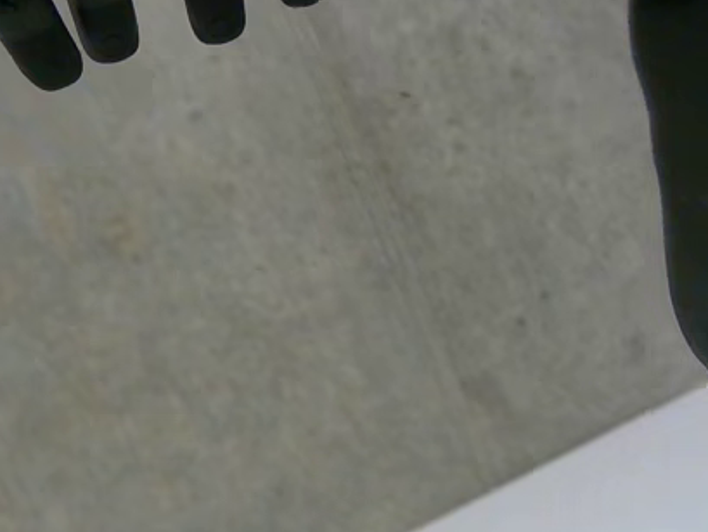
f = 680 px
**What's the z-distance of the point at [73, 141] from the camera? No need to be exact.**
Roughly 0.65 m.

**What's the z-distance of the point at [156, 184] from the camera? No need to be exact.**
Roughly 0.67 m.

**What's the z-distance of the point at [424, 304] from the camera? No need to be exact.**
Roughly 0.72 m.

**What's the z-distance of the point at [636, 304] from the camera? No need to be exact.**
Roughly 0.77 m.

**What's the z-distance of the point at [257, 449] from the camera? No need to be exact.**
Roughly 0.69 m.

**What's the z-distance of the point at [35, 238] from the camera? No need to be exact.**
Roughly 0.65 m.

